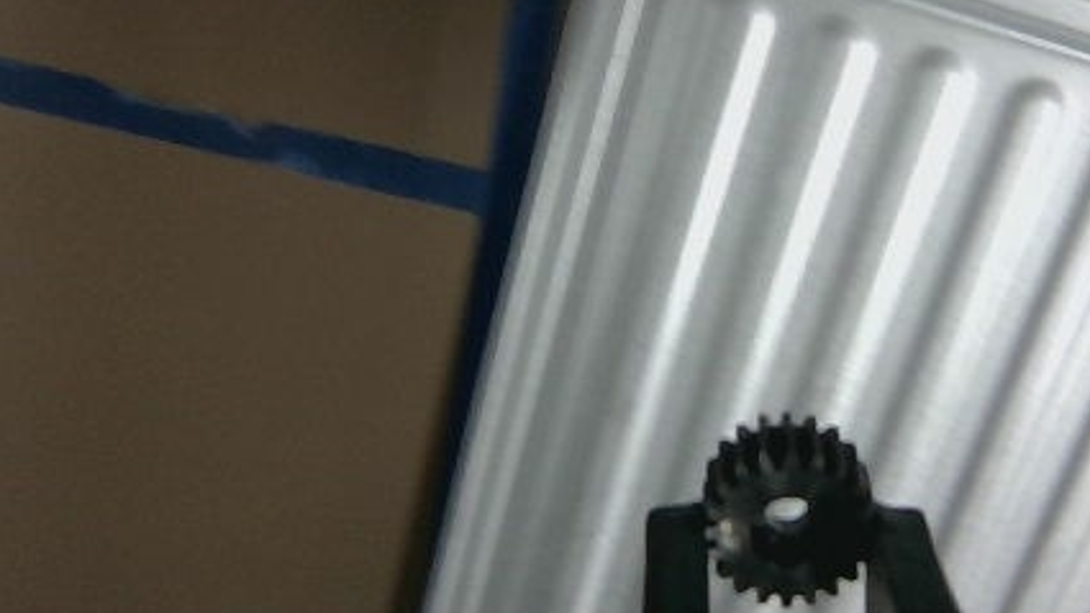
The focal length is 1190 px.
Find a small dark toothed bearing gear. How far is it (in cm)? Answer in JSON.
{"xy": [786, 488], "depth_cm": 15.0}
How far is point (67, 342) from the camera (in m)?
0.26
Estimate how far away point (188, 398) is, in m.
0.26
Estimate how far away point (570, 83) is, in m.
0.23
